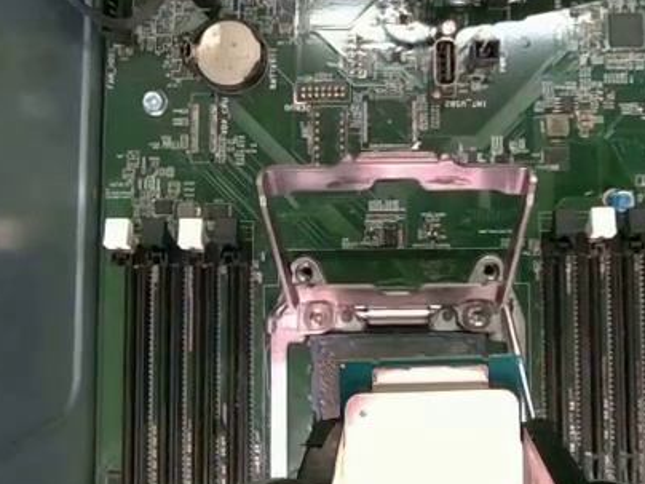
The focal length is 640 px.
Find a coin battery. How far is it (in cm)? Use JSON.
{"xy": [227, 53], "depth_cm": 19.1}
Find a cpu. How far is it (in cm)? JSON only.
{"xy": [428, 467], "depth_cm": 14.6}
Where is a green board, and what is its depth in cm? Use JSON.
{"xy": [369, 75], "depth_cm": 19.7}
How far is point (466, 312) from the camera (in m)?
0.187
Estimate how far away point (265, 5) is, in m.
0.198
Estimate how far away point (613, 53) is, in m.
0.198
